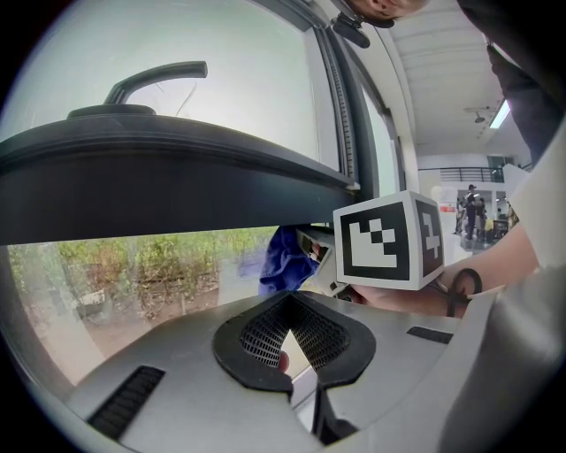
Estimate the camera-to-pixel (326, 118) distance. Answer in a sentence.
In camera coordinates, pixel (326, 118) has a depth of 28.2 centimetres.
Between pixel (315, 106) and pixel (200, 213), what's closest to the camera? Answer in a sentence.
In the depth comparison of pixel (315, 106) and pixel (200, 213), the closer one is pixel (200, 213).
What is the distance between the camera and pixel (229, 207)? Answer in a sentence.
The range from the camera to pixel (229, 207) is 13.2 centimetres.
